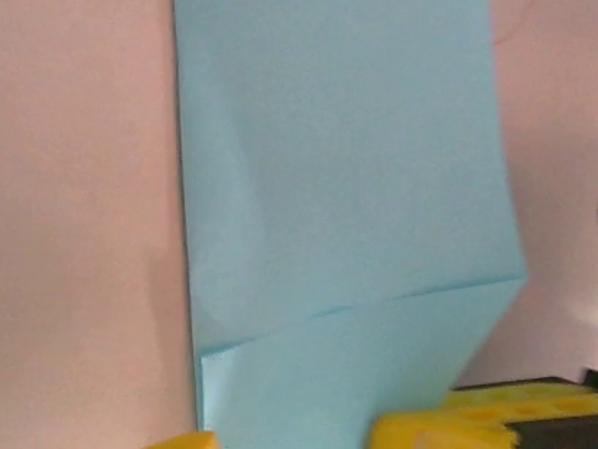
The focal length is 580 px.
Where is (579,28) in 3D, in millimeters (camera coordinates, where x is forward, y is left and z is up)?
(213, -104, 72)

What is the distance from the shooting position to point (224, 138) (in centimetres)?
12.2

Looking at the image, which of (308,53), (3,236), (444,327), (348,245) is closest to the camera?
(3,236)

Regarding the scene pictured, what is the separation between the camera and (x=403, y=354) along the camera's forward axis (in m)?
0.177

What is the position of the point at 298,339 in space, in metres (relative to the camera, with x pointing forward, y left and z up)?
(0.148, 0.000, -0.030)

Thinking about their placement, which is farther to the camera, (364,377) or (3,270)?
(364,377)

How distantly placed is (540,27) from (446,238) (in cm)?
8.0

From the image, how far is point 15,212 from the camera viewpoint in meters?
0.098

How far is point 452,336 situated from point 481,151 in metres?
0.063

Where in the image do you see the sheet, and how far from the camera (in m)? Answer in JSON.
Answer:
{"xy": [334, 144], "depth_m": 0.143}

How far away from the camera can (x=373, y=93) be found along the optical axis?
14.9cm

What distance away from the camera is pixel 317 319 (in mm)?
151

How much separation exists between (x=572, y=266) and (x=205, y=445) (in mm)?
216

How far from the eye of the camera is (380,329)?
169mm

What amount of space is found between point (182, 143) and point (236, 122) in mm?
14

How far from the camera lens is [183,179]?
0.118 meters

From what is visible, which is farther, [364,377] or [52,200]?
[364,377]

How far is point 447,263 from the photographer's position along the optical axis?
18.6 centimetres
